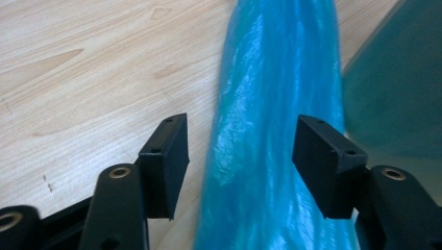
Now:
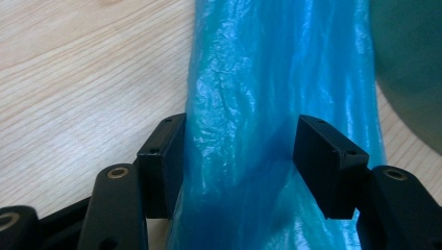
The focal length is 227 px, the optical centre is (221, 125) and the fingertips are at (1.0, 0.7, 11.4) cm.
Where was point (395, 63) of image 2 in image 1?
[359, 124]
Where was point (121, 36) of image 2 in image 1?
[167, 99]
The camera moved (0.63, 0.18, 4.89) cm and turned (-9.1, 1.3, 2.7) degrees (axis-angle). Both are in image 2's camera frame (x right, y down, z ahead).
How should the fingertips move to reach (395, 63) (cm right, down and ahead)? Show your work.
Match in image 1: (359, 124)
Lens distortion: small
Corrected for the turn = (359, 124) rotated by (9.1, -1.3, -2.7) degrees = (353, 81)
Disparity in x = 353 - 395 = -42 px
Pixels from centre = 353 - 221 = 132 px
Depth = (focal length × move right - pixels from centre × move ahead) / disparity = (227 × 0.63 - 132 × 4.89) / (-42) = (143.01 - 645.48) / (-42) = -502.47 / (-42) = 12.0 cm
Right of the camera = (x - centre x) × depth / focal length = (395 - 221) × 12.0 / 227 = 9.2 cm
Down from the camera = (y - centre y) × depth / focal length = (63 - 125) × 12.0 / 227 = -3.3 cm
Offset = (right, down, depth) - fingertips = (9.2, -3.3, 12.0) - (1.0, 0.7, 11.4) = (8.2, -4.0, 0.6) cm
Between the fingers? no
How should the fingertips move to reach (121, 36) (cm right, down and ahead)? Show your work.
Match in image 1: (167, 99)
Lens distortion: small
Corrected for the turn = (167, 99) rotated by (9.1, -1.3, -2.7) degrees = (158, 64)
Disparity in x = 158 - 121 = 37 px
Pixels from centre = 158 - 221 = -63 px
Depth = (focal length × move right - pixels from centre × move ahead) / disparity = (227 × 0.63 - (-63) × 4.89) / 37 = (143.01 - (-308.07)) / 37 = 451.08 / 37 = 12.2 cm
Right of the camera = (x - centre x) × depth / focal length = (121 - 221) × 12.2 / 227 = -5.4 cm
Down from the camera = (y - centre y) × depth / focal length = (36 - 125) × 12.2 / 227 = -4.8 cm
Offset = (right, down, depth) - fingertips = (-5.4, -4.8, 12.2) - (1.0, 0.7, 11.4) = (-6.4, -5.5, 0.8) cm
Between the fingers? no
